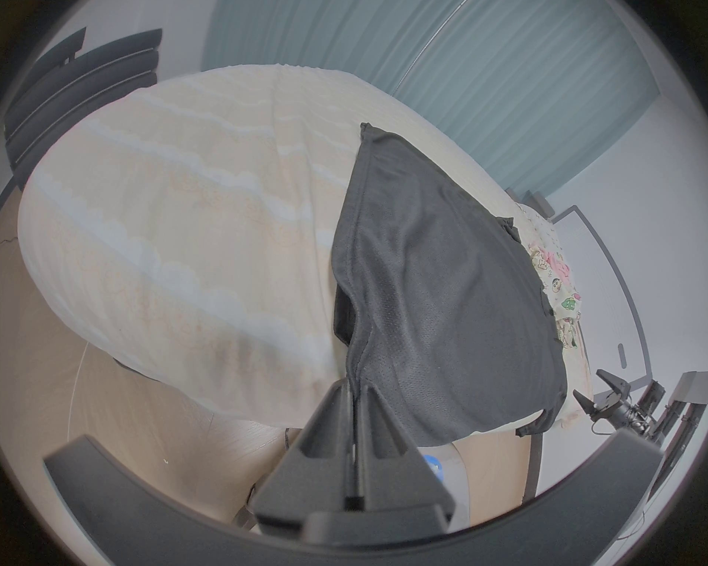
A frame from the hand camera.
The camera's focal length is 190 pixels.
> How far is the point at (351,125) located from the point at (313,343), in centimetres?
34.0 centimetres
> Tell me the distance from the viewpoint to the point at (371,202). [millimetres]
179 millimetres
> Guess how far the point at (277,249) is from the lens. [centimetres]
11.0 centimetres
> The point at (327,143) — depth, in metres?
0.198 metres
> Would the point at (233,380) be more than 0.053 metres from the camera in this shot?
yes
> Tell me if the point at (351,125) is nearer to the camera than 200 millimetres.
no
